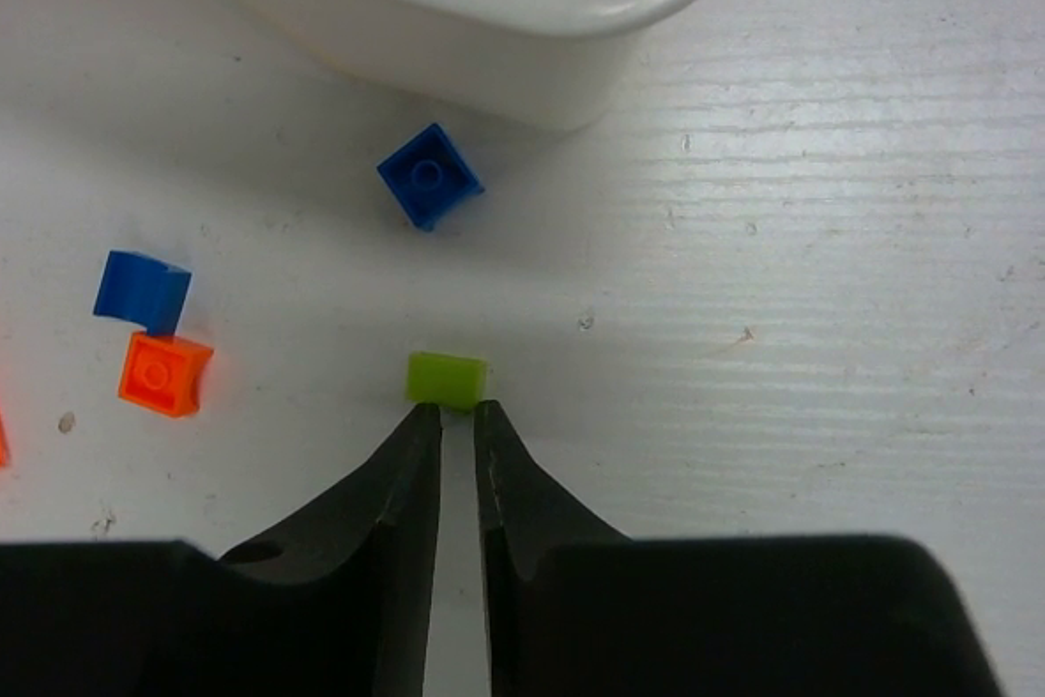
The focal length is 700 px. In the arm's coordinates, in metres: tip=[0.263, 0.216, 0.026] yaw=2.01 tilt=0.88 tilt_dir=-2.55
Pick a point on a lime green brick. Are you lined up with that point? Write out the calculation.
Lime green brick: pixel (441, 379)
Where the gripper would land, going straight down: (461, 415)
Gap right in the image ≈ -0.004 m
Gap up in the image ≈ 0.008 m
Image right, in the arm's axes = (cos(yaw), sin(yaw)) = (cos(2.01), sin(2.01)) = (-0.425, 0.905)
Image up, in the arm's axes = (-sin(yaw), cos(yaw)) = (-0.905, -0.425)
Move = gap right * image right + gap up * image up = -0.004 * (-0.425, 0.905) + 0.008 * (-0.905, -0.425) = (-0.006, -0.007) m
Goal = tip + move = (0.263, 0.216) + (-0.006, -0.007) = (0.257, 0.209) m
Distance to move = sqrt((-0.006)^2 + (-0.007)^2) = 0.009 m
Lined up (within 0.02 m)? 0.009 < 0.02, so yes
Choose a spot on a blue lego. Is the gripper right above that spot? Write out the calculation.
Blue lego: pixel (430, 179)
Where the gripper would land, going straight down: (461, 415)
Gap right in the image ≈ -0.004 m
Gap up in the image ≈ 0.050 m
Image right, in the arm's axes = (cos(yaw), sin(yaw)) = (cos(2.01), sin(2.01)) = (-0.425, 0.905)
Image up, in the arm's axes = (-sin(yaw), cos(yaw)) = (-0.905, -0.425)
Move = gap right * image right + gap up * image up = -0.004 * (-0.425, 0.905) + 0.050 * (-0.905, -0.425) = (-0.044, -0.025) m
Goal = tip + move = (0.263, 0.216) + (-0.044, -0.025) = (0.219, 0.191) m
Distance to move = sqrt((-0.044)^2 + (-0.025)^2) = 0.051 m
Lined up (within 0.02 m)? 0.051 >= 0.02, so no
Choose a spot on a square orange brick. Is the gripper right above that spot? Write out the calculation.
Square orange brick: pixel (163, 370)
Where the gripper would land, going straight down: (461, 415)
Gap right in the image ≈ -0.067 m
Gap up in the image ≈ 0.010 m
Image right, in the arm's axes = (cos(yaw), sin(yaw)) = (cos(2.01), sin(2.01)) = (-0.425, 0.905)
Image up, in the arm's axes = (-sin(yaw), cos(yaw)) = (-0.905, -0.425)
Move = gap right * image right + gap up * image up = -0.067 * (-0.425, 0.905) + 0.010 * (-0.905, -0.425) = (0.019, -0.065) m
Goal = tip + move = (0.263, 0.216) + (0.019, -0.065) = (0.282, 0.151) m
Distance to move = sqrt(0.019^2 + (-0.065)^2) = 0.068 m
Lined up (within 0.02 m)? 0.068 >= 0.02, so no
